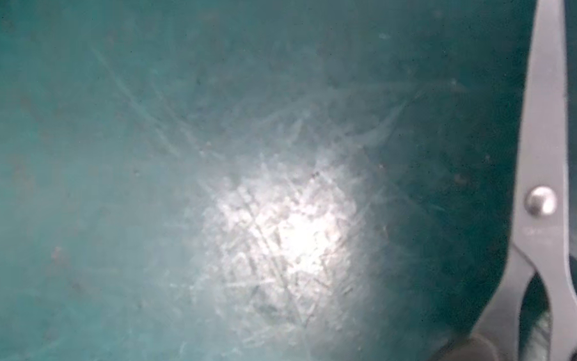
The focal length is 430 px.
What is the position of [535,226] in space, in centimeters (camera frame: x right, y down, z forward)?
(5.4, 0.9, 8.5)

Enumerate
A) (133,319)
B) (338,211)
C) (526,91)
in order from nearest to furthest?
(526,91) → (338,211) → (133,319)

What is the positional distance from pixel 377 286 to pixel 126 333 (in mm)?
73

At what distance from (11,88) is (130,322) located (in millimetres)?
61

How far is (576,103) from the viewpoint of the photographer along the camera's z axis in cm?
8.1

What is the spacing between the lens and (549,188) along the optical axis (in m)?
0.083

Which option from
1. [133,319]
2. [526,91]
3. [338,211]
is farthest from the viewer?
[133,319]

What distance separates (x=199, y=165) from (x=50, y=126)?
38 millimetres

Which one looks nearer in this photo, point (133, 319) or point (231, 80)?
point (231, 80)

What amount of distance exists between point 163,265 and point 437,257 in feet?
0.234

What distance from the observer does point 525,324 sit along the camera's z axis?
0.305 ft

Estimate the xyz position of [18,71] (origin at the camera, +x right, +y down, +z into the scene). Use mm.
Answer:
(-61, -23, 117)

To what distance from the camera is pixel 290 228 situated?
107 millimetres

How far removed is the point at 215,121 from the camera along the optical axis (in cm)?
10.6

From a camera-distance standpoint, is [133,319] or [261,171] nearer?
[261,171]

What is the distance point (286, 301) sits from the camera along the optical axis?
11.3cm

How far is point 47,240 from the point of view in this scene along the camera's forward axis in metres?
0.128

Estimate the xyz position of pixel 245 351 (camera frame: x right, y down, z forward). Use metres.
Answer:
(-0.011, 0.044, 0.120)

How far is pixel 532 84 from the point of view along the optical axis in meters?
0.082

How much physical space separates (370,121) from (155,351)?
0.087m

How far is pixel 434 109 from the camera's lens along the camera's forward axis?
0.295 ft

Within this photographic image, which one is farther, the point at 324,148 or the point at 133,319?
the point at 133,319

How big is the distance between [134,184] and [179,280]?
0.026 meters
